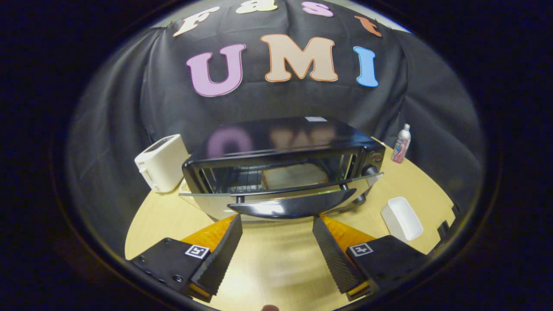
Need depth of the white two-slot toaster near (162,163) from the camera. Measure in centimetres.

33 cm

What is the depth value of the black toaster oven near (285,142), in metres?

0.22 m

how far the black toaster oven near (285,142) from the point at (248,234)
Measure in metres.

0.22 m

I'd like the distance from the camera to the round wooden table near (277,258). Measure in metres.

0.20 m

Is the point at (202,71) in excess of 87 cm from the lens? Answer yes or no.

No

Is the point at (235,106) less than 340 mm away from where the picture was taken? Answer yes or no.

No

